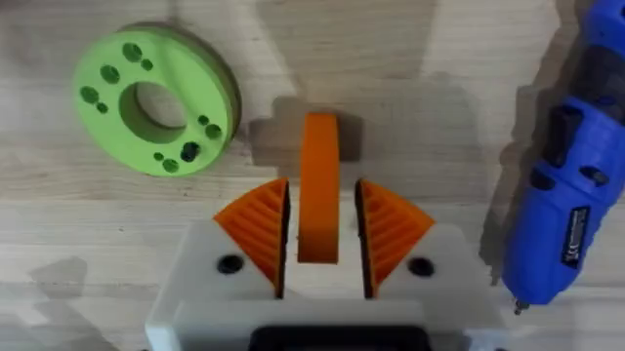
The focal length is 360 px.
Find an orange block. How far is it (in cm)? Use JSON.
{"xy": [317, 240], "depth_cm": 18.3}
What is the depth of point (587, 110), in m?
0.185
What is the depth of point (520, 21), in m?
0.192
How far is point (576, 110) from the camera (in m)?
0.189
